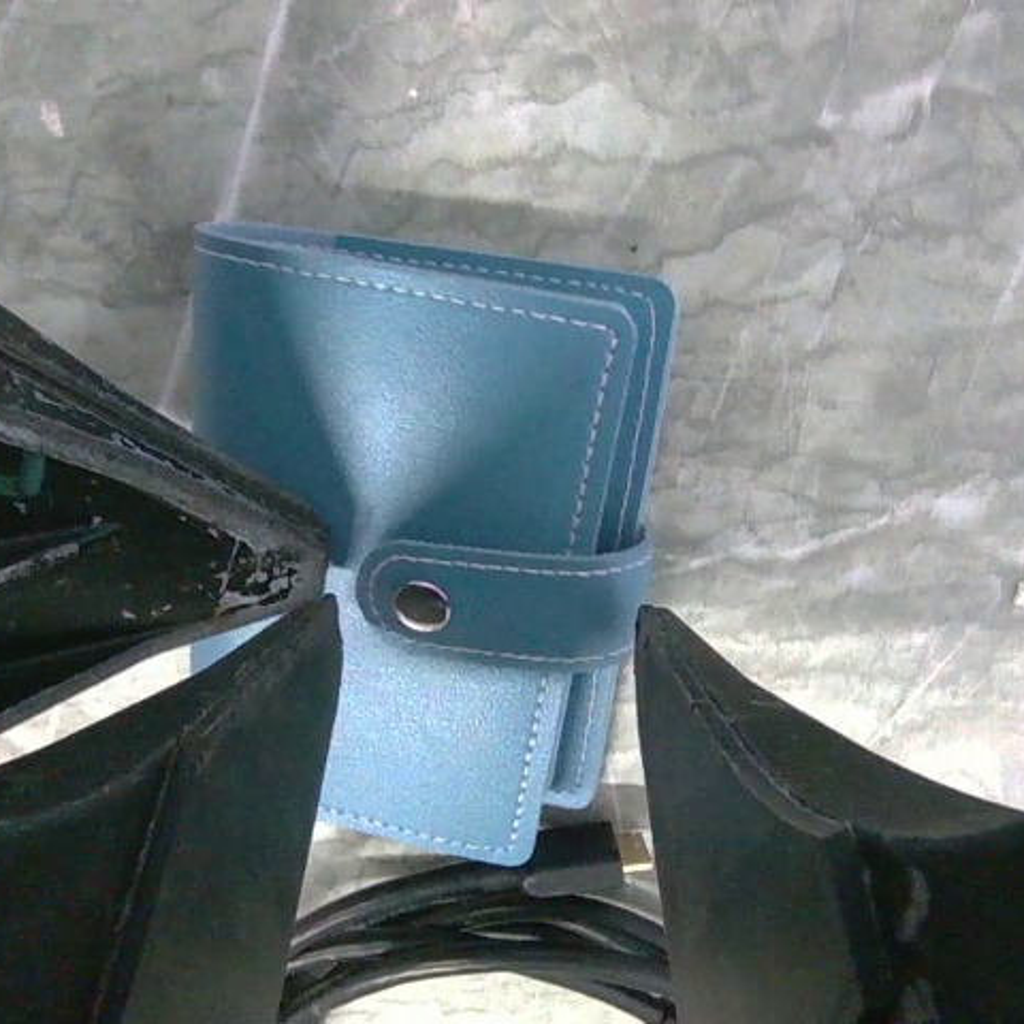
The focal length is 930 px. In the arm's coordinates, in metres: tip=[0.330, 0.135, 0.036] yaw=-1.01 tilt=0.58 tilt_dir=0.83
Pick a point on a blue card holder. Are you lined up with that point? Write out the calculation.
Blue card holder: at (429, 382)
Going straight down, the gripper lands at: (486, 616)
Offset right in the image ≈ -0.009 m
Offset up in the image ≈ 0.037 m
Image right, in the arm's axes = (cos(yaw), sin(yaw)) = (cos(-1.01), sin(-1.01)) = (0.532, -0.847)
Image up, in the arm's axes = (-sin(yaw), cos(yaw)) = (0.847, 0.532)
Move = offset right * image right + offset up * image up = -0.009 * (0.532, -0.847) + 0.037 * (0.847, 0.532) = (0.027, 0.027) m
New position = tip + move = (0.330, 0.135) + (0.027, 0.027) = (0.357, 0.162) m
Distance to move = sqrt(0.027^2 + 0.027^2) = 0.038 m
Lined up (within 0.02 m)? 0.038 >= 0.02, so no
